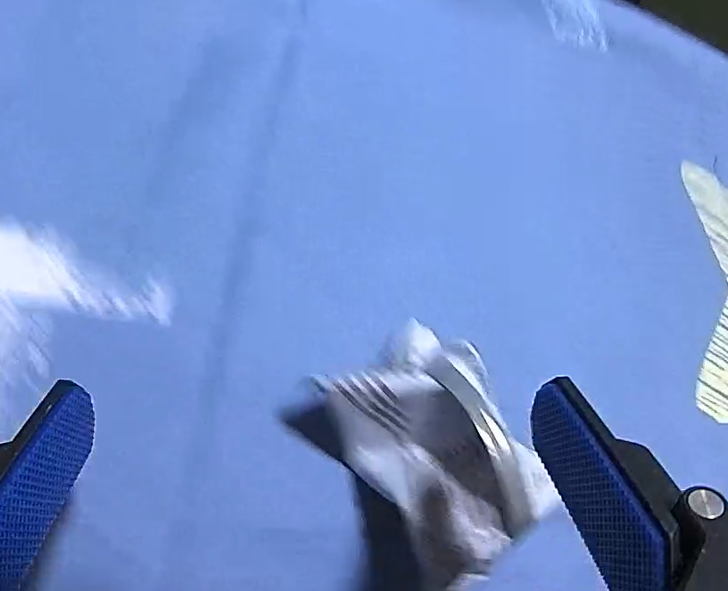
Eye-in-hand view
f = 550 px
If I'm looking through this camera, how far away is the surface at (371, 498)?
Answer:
163 mm
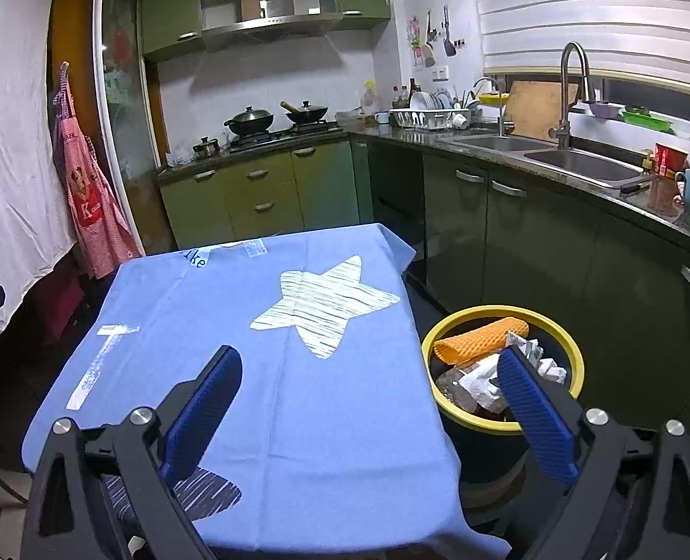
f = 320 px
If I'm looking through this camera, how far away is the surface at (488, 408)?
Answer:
346 mm
